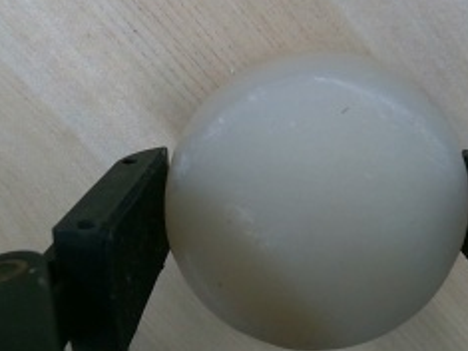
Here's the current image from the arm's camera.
The real width of the round white soap bar is roughly 5.9 centimeters.
From the lens, the round white soap bar is about 7.7 centimeters away.
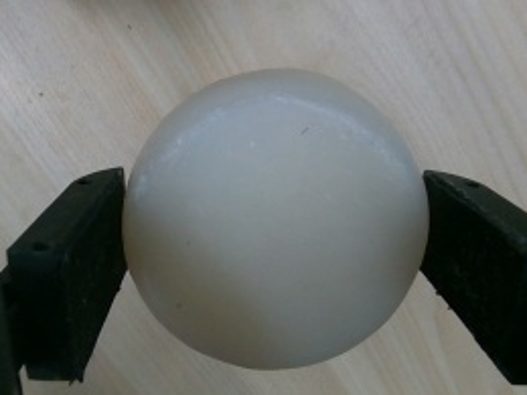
From the lens, the round white soap bar is about 7.9 centimeters away.
